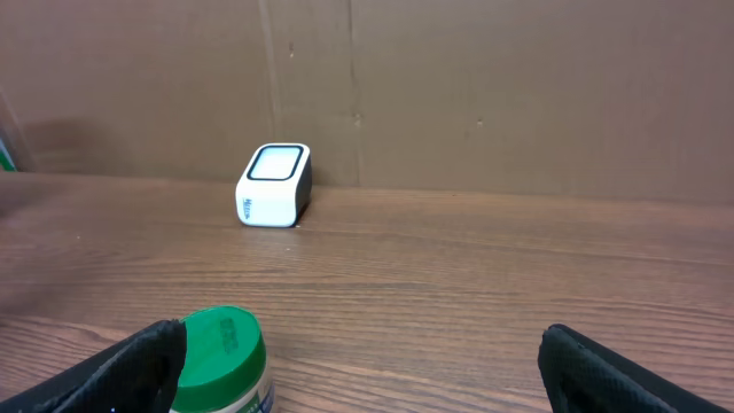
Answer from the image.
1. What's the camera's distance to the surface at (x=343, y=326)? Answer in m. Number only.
0.350
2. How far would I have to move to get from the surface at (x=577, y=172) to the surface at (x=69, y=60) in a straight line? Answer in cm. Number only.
92.2
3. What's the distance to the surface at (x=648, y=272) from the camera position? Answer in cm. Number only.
39.8
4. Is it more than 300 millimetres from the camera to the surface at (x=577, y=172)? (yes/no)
yes
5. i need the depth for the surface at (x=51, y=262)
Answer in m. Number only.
0.476
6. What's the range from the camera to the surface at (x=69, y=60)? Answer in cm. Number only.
70.1
